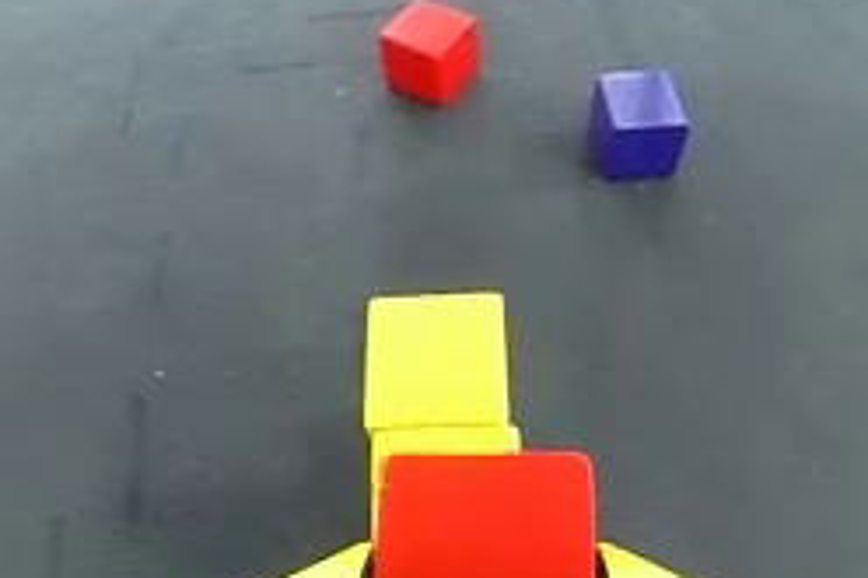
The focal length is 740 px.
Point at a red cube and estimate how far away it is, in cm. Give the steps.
Pixel: (428, 47)
Edge pixels: (383, 52), (481, 52)
Span in pixels = 481 - 383 = 98 px
Physical span: about 4.2 cm
Depth = focal length * physical span / span in pixels = 740 * 4.2 / 98 = 31.7 cm
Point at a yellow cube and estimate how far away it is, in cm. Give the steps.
Pixel: (435, 348)
Edge pixels: (366, 365), (506, 359)
Span in pixels = sqrt((506 - 366)^2 + (365 - 359)^2) = 140 px
Physical span: about 3.0 cm
Depth = focal length * physical span / span in pixels = 740 * 3.0 / 140 = 15.9 cm
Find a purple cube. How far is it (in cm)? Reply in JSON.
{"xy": [638, 127], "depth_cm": 26.7}
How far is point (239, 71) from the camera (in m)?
0.333
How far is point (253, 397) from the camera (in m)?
0.249
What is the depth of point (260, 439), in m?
0.241
